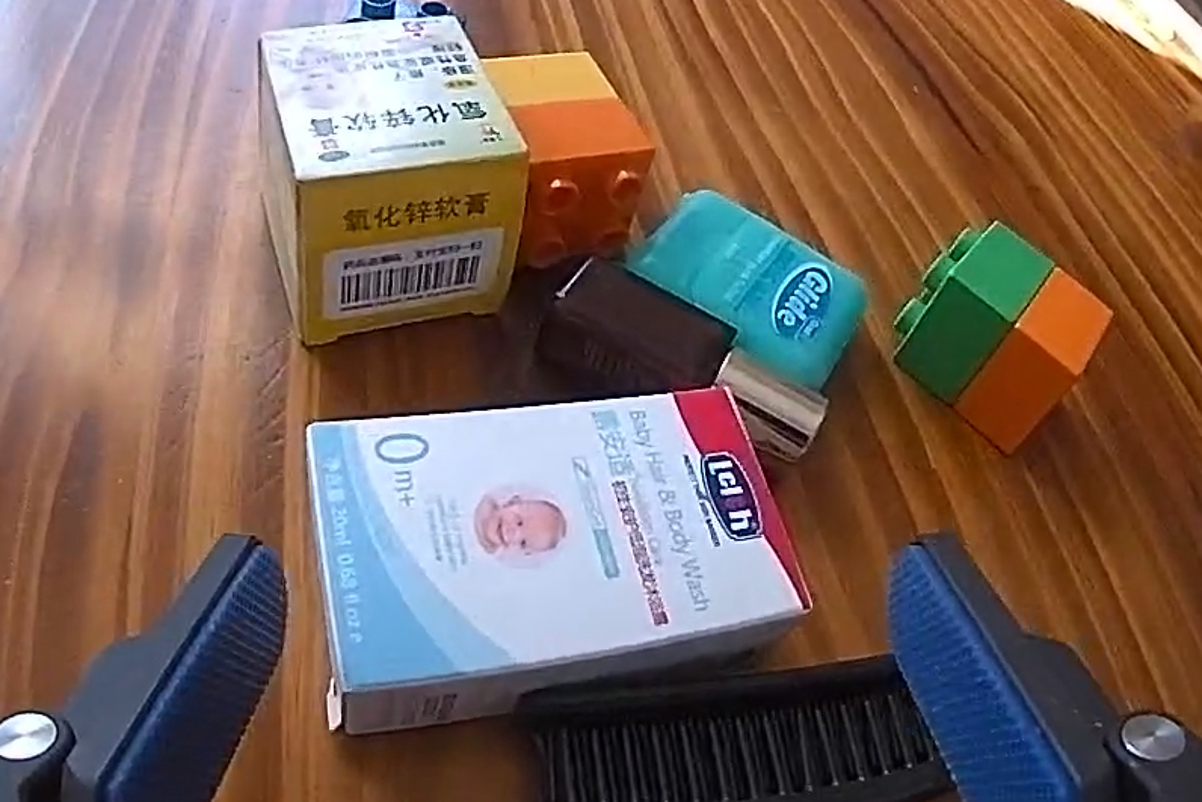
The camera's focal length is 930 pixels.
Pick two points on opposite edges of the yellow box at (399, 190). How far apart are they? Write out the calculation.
True size ≈ 6.5 cm
Opposite edges: (370, 16), (422, 320)
Apparent size = sqrt((422 - 370)^2 + (320 - 16)^2) = 308 px
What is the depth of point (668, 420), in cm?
15.8
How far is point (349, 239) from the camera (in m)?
0.166
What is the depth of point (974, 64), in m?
0.338
